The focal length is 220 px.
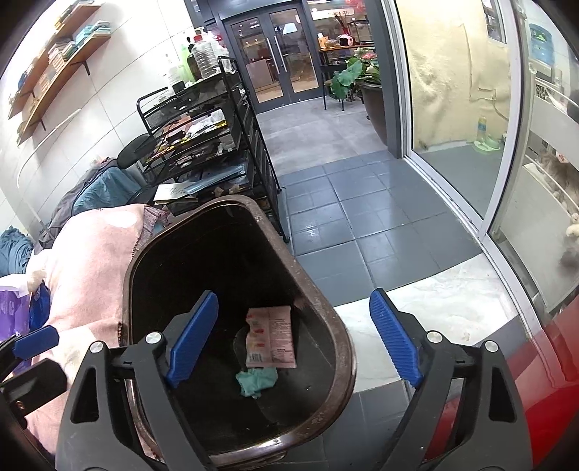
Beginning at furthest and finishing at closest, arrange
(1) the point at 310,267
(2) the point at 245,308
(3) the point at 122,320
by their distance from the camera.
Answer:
1. (1) the point at 310,267
2. (2) the point at 245,308
3. (3) the point at 122,320

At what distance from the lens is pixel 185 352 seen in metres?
0.069

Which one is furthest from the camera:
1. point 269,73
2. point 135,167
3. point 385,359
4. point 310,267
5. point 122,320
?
point 269,73

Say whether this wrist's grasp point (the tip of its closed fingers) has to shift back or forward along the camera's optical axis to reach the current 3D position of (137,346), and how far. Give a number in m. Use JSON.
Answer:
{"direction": "back", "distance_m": 0.069}

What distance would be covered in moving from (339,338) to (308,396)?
0.318m

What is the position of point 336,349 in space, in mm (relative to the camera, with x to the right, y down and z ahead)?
(28, 76, 131)

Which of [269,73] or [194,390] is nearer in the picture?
[194,390]

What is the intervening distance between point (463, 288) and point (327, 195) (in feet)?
2.950

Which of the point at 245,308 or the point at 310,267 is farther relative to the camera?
the point at 310,267

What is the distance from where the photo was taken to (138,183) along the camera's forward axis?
1.150 m

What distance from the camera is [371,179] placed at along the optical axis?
1.308 metres

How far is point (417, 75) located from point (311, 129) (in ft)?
5.313

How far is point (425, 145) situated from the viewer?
1.239 metres

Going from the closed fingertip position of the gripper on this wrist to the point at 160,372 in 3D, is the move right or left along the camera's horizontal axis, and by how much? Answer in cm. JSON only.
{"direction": "left", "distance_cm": 4.4}

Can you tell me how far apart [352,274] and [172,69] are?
3.669ft

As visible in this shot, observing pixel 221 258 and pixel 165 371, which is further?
pixel 221 258

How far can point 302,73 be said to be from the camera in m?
3.304

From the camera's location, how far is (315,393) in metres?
0.346

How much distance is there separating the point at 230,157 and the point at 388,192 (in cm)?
87.2

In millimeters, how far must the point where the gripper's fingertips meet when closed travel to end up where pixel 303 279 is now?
49

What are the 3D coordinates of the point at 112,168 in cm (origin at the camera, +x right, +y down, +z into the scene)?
(-104.7, -37.8, 92.5)

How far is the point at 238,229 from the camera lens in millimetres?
315

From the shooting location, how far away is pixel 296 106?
343.4 cm

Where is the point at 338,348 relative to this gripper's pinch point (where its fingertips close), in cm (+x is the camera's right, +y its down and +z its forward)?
(2.8, 3.9, 0.2)

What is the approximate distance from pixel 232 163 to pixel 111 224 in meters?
0.525

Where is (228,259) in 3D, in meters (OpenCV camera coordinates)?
(-0.107, 0.042, 0.352)

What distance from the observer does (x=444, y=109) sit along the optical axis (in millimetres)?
1068
